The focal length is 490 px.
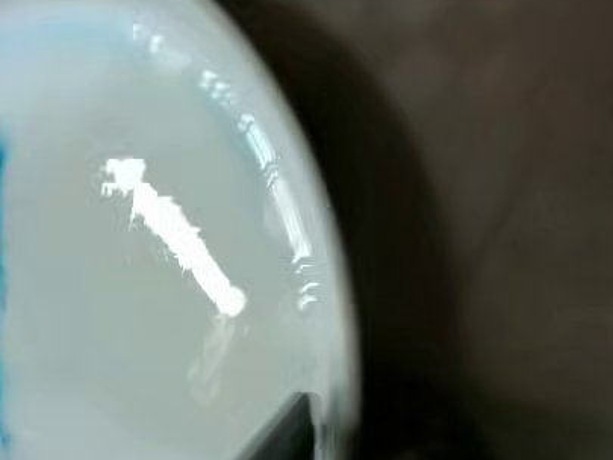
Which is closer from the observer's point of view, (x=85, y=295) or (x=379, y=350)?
(x=379, y=350)

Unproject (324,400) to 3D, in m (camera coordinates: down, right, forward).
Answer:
(0.036, 0.004, 0.104)

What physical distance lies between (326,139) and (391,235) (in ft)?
0.09

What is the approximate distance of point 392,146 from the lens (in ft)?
0.35

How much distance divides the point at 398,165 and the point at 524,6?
0.04 m

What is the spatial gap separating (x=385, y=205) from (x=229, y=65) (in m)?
0.05

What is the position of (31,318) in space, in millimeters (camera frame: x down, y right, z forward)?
(25, -75, 145)

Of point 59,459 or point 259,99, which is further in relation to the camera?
point 59,459

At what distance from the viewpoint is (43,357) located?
0.14 metres

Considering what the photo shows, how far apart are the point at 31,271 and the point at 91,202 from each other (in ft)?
0.09

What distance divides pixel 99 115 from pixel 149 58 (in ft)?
0.07

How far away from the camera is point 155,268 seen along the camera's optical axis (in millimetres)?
128

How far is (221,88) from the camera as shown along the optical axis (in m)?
0.12

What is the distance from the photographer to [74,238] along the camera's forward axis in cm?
13.9

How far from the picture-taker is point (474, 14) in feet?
0.33

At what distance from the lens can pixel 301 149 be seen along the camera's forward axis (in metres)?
0.11

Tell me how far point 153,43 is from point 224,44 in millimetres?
20

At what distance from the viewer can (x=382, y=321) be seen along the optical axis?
0.11 metres

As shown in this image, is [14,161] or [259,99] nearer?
[259,99]

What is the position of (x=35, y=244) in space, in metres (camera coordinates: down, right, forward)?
(0.004, -0.073, 0.145)

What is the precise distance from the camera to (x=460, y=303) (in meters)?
0.10
